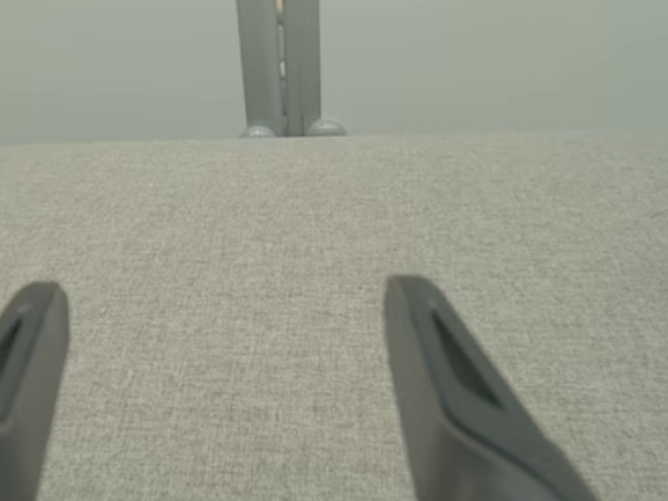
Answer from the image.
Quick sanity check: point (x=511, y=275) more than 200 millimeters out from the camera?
yes

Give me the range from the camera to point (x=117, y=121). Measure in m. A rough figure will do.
0.77 meters

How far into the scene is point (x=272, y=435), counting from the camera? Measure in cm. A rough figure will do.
25 centimeters

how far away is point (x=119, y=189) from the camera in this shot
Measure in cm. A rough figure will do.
40 centimeters

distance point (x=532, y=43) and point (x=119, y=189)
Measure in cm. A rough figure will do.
47 centimeters

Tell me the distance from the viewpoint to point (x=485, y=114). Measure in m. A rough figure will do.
0.78 meters

